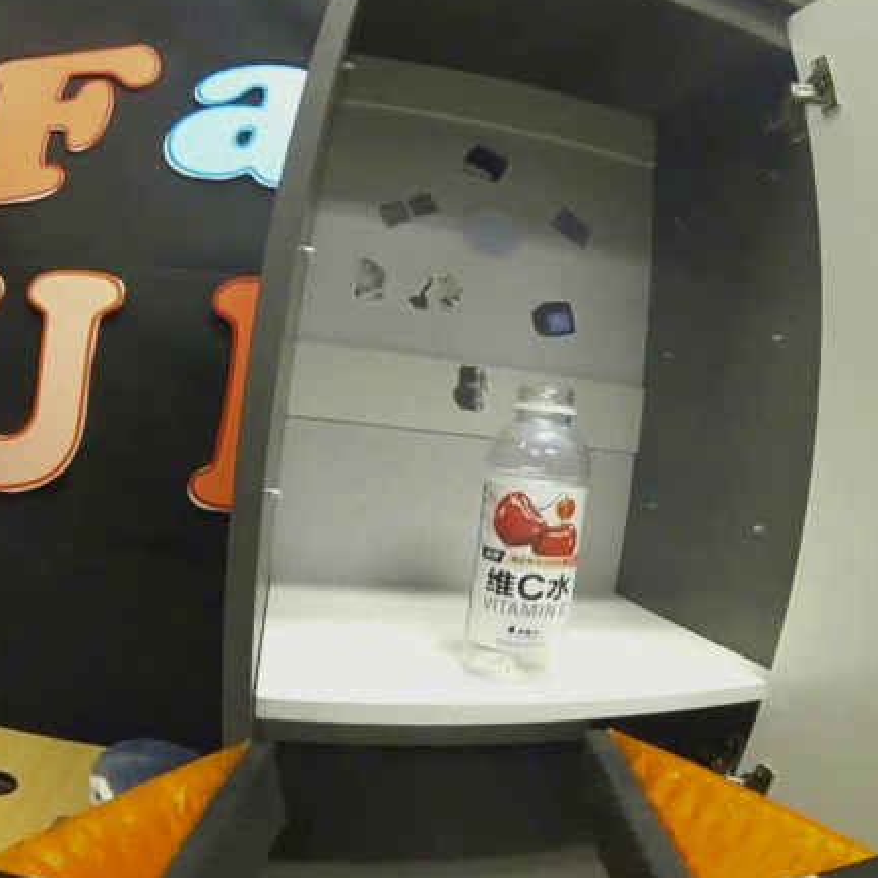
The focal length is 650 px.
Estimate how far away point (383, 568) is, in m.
0.268
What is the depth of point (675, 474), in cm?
25.4
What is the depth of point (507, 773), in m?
0.276
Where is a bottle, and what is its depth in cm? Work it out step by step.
Pixel: (535, 529)
Opposite edges: (479, 524), (579, 538)
Size in the image = √((579 − 479)² + (538 − 524)²) = 101 px
True size ≈ 2.6 cm
Distance from the camera = focal length × true size ÷ size in the image = 650 × 2.6 ÷ 101 = 16.7 cm
